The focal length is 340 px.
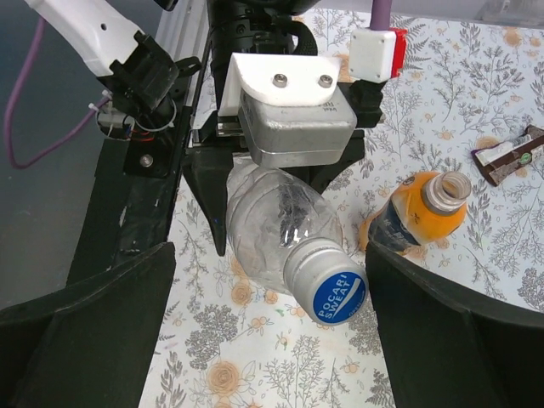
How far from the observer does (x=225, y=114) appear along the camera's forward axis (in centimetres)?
17.9

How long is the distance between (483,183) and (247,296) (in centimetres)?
38.3

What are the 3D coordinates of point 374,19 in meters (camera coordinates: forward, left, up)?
(0.130, -0.040, 0.074)

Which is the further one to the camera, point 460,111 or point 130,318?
point 460,111

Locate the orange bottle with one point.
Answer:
(421, 212)

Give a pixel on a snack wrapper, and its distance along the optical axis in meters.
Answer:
(508, 153), 0.482 meters

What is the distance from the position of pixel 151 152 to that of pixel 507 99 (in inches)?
22.56

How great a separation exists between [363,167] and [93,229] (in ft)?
1.329

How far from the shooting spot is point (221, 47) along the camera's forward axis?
0.209 m

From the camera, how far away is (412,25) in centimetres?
58.0

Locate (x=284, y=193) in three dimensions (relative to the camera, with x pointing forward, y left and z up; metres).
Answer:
(0.186, -0.007, 0.008)

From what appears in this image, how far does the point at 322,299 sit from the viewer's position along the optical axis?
13.1 centimetres

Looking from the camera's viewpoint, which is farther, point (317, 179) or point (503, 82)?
point (503, 82)

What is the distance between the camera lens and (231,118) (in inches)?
7.19

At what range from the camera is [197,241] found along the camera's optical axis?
469 millimetres

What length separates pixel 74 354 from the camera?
0.074 meters

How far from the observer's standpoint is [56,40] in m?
0.571

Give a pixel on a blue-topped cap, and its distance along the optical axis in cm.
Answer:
(327, 286), 13.0 cm

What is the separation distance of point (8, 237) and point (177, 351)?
298mm

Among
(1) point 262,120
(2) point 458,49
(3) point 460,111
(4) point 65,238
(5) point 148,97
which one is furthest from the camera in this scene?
(2) point 458,49
